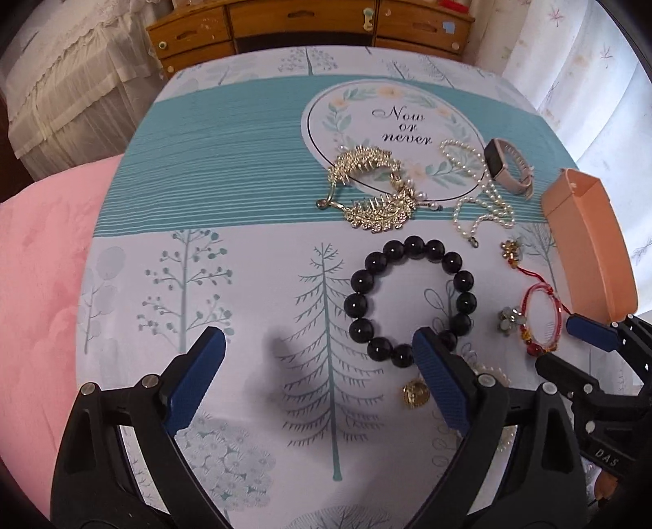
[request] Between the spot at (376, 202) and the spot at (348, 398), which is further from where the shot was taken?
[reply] The spot at (376, 202).
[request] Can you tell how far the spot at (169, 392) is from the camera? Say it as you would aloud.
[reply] Six centimetres.
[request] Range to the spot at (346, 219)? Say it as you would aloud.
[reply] Eighteen centimetres.
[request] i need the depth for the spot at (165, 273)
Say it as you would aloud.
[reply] Seventeen centimetres.
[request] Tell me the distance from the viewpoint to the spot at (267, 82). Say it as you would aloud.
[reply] Twenty-six centimetres.
